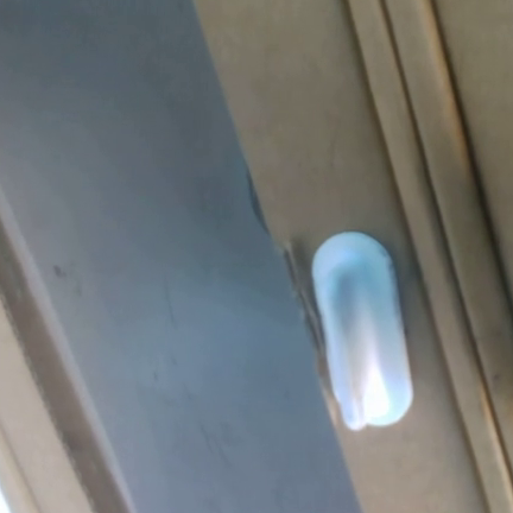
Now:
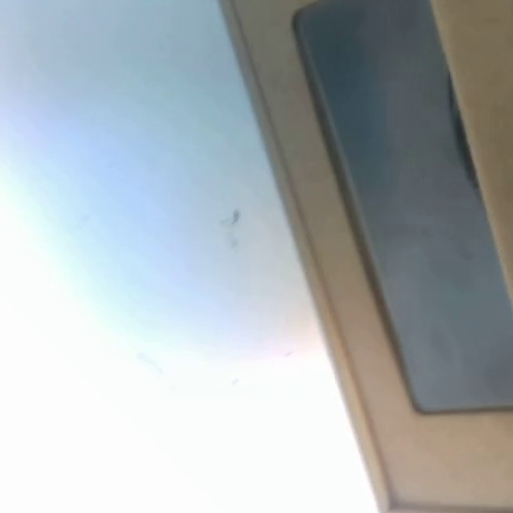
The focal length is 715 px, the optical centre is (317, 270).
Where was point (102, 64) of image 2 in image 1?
out of view
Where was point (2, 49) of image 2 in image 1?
out of view
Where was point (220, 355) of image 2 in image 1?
out of view
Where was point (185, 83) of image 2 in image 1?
out of view
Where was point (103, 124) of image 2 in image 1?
out of view
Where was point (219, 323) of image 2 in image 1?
out of view
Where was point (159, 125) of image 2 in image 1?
out of view
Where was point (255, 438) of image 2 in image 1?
out of view
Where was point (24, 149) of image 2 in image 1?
out of view
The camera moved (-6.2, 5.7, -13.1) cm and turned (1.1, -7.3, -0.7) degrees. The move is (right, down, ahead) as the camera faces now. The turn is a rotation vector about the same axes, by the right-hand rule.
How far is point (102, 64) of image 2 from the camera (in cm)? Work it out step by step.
In image 1: out of view, so can't triangulate
Depth by eye ~ 26.7 cm
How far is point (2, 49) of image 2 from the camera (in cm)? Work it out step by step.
In image 1: out of view, so can't triangulate
Depth by eye ~ 23.3 cm
